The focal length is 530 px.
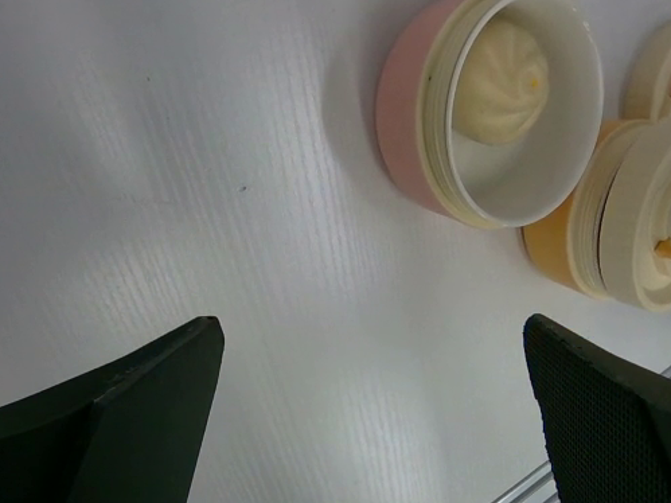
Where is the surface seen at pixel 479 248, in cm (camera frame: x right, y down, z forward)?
(9.0, -0.2, 32.5)

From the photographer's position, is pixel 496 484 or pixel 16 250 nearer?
pixel 16 250

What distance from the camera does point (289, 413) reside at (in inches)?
11.21

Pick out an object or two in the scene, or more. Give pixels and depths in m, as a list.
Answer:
- open pink tub (398,100): 0.239 m
- pale beige ball (499,66): 0.237 m
- orange tub (560,245): 0.310 m
- cream ribbed lid (660,207): 0.284 m

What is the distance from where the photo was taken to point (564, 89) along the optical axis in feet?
0.891

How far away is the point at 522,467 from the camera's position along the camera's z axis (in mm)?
412

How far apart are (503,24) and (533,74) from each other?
2.7cm

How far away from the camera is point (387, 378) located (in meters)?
0.314

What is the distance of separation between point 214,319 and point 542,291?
28.4 cm

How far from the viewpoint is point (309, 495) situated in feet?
1.007

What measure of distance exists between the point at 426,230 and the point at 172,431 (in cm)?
21.1

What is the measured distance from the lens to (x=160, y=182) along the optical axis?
0.731 ft

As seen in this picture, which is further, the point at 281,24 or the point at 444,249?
the point at 444,249

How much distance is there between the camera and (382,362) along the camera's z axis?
309 millimetres

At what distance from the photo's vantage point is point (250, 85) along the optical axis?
0.231m

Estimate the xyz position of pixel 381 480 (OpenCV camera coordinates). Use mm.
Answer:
(30, 148, 334)

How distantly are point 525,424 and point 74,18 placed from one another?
385mm

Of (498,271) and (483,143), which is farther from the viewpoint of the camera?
(498,271)
